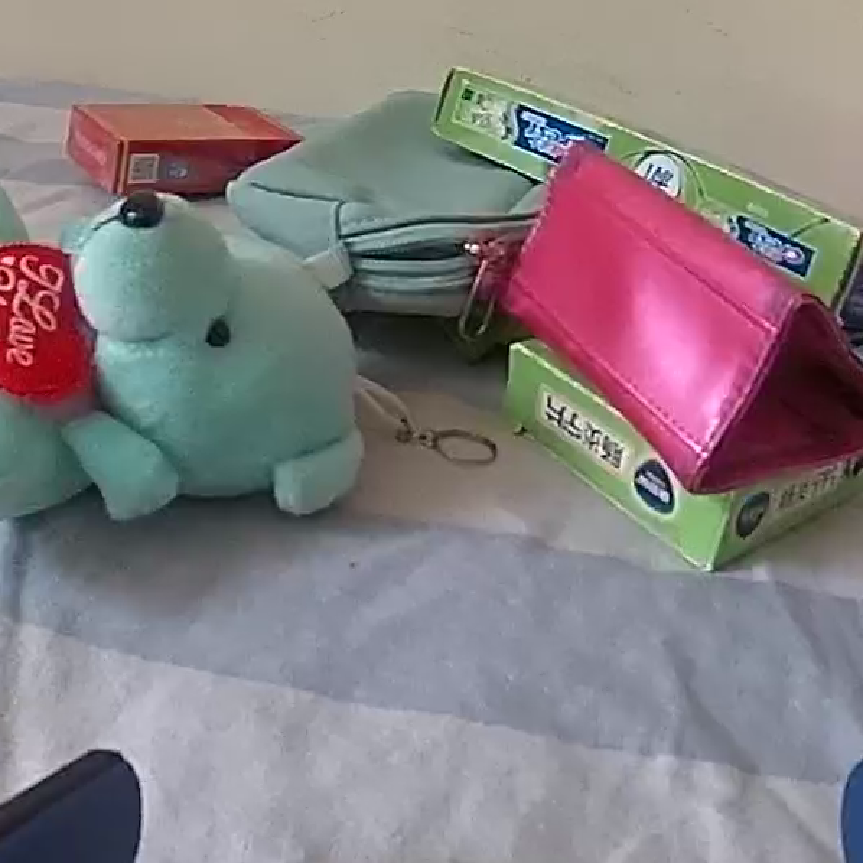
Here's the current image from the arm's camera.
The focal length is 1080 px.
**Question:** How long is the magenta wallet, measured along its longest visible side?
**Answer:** 10 centimeters

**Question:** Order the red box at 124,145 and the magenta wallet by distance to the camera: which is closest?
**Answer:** the magenta wallet

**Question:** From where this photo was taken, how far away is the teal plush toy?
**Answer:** 22 centimeters

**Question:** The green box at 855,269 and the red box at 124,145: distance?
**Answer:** 27 centimeters

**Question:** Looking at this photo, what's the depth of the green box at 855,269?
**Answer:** 32 centimeters

